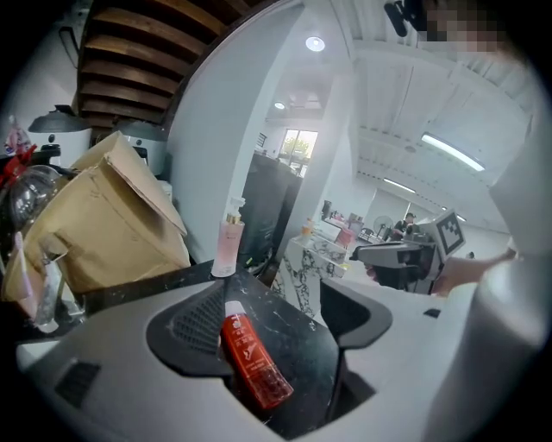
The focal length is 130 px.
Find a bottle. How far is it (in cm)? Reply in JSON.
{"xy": [230, 230], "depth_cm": 34.1}
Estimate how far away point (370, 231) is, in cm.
456.9
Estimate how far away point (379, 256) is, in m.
0.171
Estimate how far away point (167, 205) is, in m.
0.308
